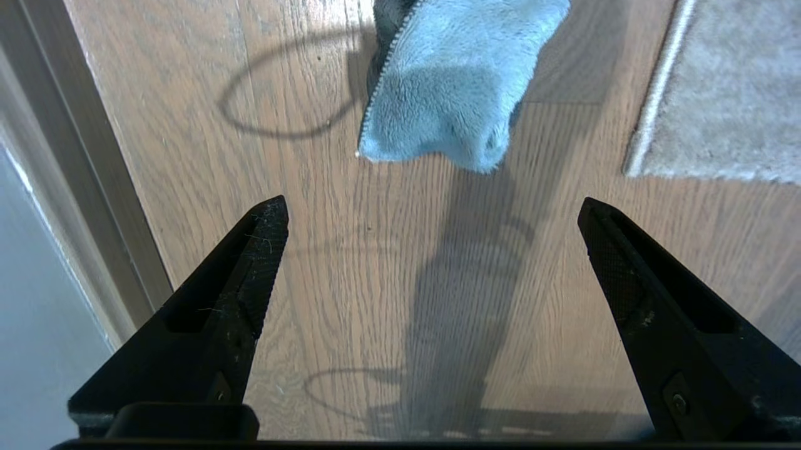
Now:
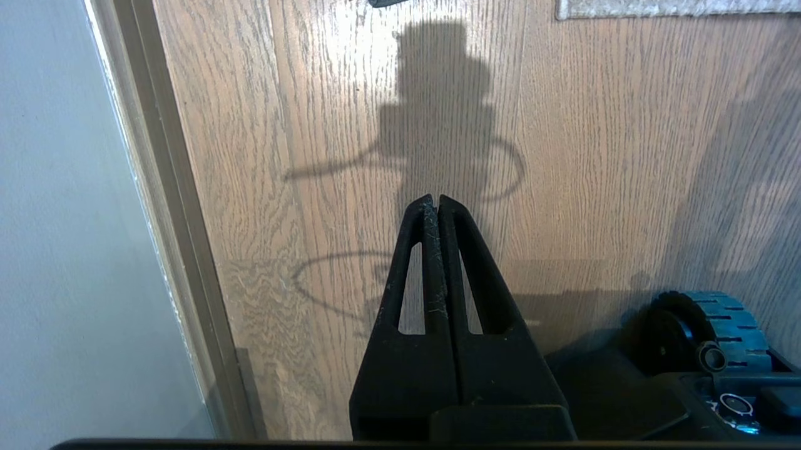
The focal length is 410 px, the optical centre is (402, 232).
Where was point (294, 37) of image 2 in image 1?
[292, 171]
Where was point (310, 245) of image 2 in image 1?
[310, 361]
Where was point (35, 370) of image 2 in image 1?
out of view
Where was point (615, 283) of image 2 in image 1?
[637, 408]
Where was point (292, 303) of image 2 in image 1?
[290, 404]
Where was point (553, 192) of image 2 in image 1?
[586, 332]
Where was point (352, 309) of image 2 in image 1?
[353, 412]
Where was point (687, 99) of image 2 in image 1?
[762, 259]
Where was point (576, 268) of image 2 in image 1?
[598, 394]
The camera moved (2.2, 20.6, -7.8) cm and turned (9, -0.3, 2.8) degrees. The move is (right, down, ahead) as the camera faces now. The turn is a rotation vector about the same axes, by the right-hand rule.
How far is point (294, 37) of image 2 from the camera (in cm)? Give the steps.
Same point in image 1: (292, 171)
Lens distortion: small
With the camera's turn undone = (292, 171) rotated by (-9, 0.3, -2.8) degrees = (294, 241)
Parallax in y = 241 − 37 = 204 px
Pixels from centre = 241 − 232 = 9 px
Depth = (focal length × move down − pixels from centre × move ahead) / parallax = (410 × 20.6 − 9 × (-7.8)) / 204 = (8446 − (-70.2)) / 204 = 8516.2 / 204 = 41.7 cm
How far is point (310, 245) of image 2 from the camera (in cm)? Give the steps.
Same point in image 1: (310, 361)
Lens distortion: small
With the camera's turn undone = (310, 361) rotated by (-9, 0.3, -2.8) degrees = (315, 441)
Parallax in y = 441 − 245 = 196 px
Pixels from centre = 441 − 232 = 209 px
Depth = (focal length × move down − pixels from centre × move ahead) / parallax = (410 × 20.6 − 209 × (-7.8)) / 196 = (8446 − (-1630.2)) / 196 = 10076.2 / 196 = 51.4 cm
